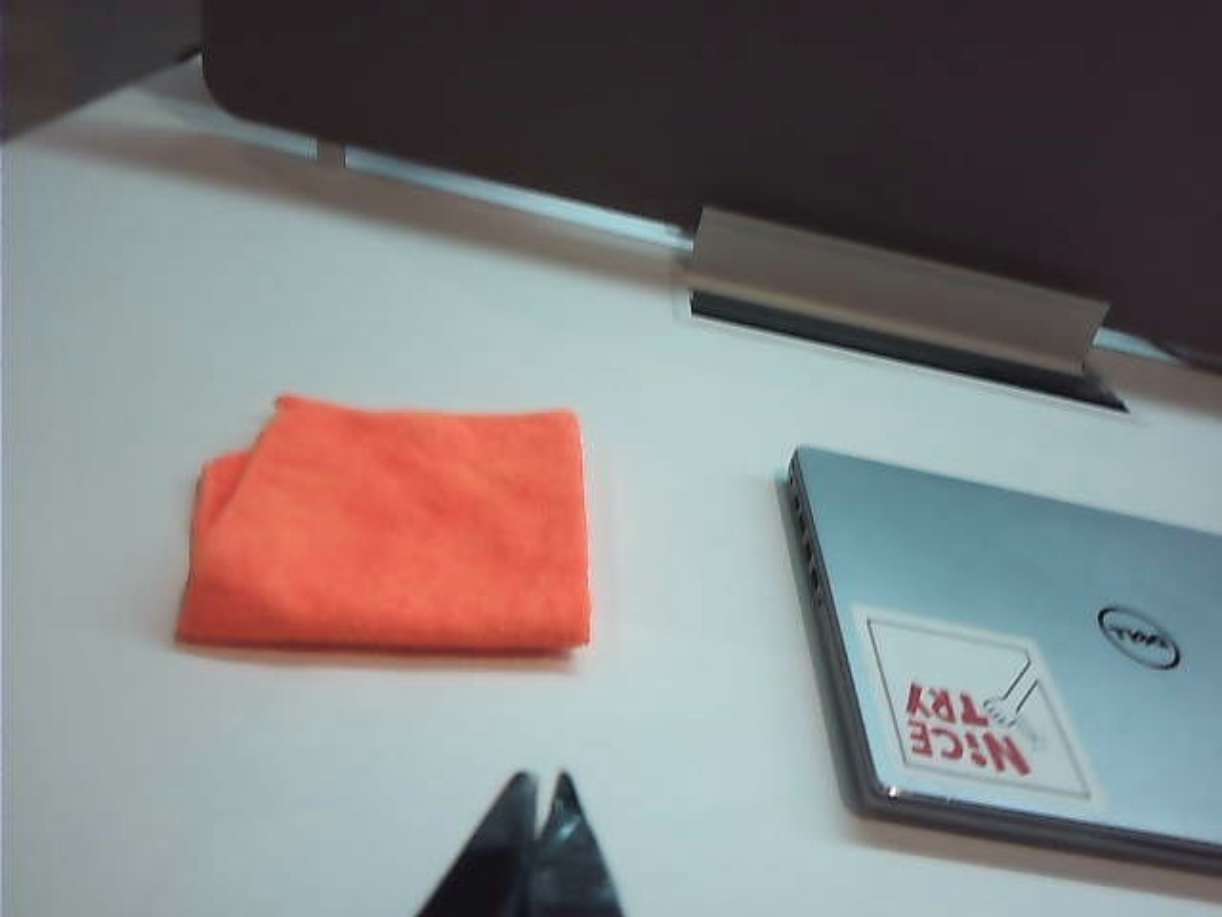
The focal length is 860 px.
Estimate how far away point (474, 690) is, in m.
0.34
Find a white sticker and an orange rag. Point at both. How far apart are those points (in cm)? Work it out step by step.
White sticker: at (978, 717), depth ~ 35.9 cm
Orange rag: at (392, 530), depth ~ 37.9 cm
Offset in the image plane ~ 25.8 cm
Depth offset = 37.9 - 35.9 = 2.0 cm
Distance = sqrt(offset in the image plane**2 + depth offset**2) = sqrt(25.8**2 + 2.0**2) = 25.9 cm
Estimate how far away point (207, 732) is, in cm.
29.7
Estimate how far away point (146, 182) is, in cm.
64.9
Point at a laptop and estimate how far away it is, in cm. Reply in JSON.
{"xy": [1020, 644], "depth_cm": 40.3}
